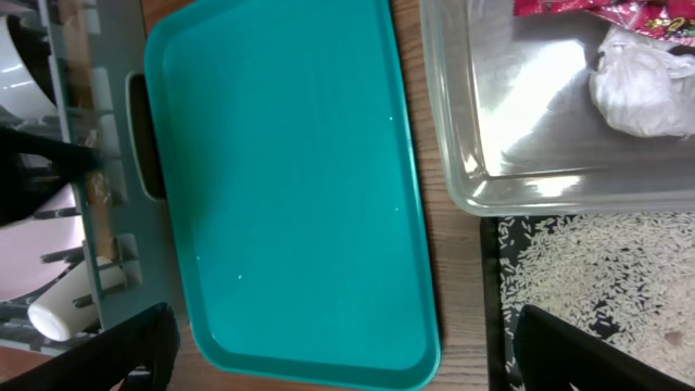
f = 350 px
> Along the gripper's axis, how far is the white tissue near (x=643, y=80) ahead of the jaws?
Approx. 0.144 m.
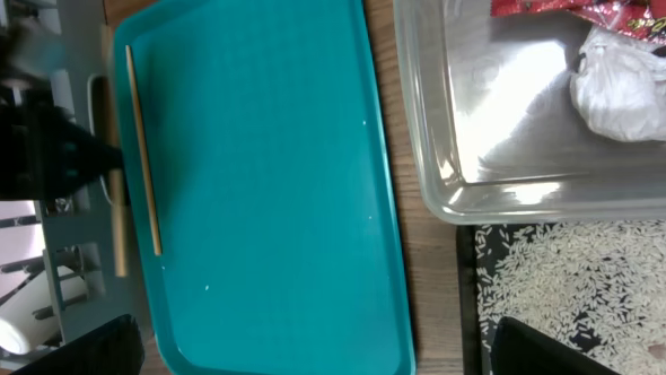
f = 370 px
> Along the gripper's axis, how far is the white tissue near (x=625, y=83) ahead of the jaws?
Approx. 0.144 m.
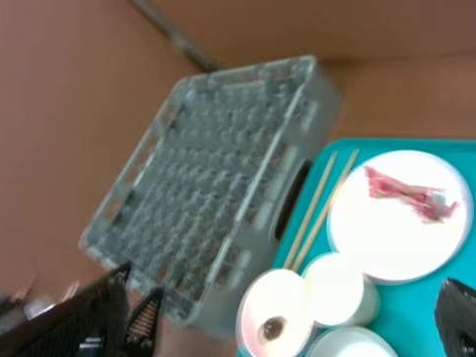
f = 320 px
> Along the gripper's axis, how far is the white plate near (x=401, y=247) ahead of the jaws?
Approx. 0.274 m.
